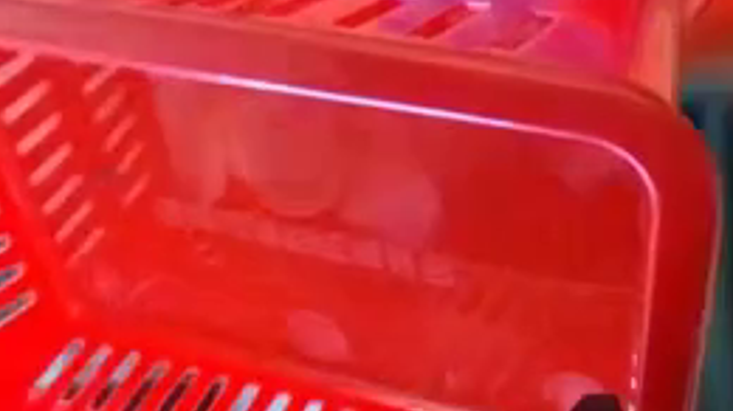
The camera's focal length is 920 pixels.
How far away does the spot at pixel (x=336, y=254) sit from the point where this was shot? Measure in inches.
6.7
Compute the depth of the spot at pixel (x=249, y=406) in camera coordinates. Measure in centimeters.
18.1
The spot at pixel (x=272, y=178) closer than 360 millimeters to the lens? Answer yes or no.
Yes.
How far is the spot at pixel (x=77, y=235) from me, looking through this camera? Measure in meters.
0.193
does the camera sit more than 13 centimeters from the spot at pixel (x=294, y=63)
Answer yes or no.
No.
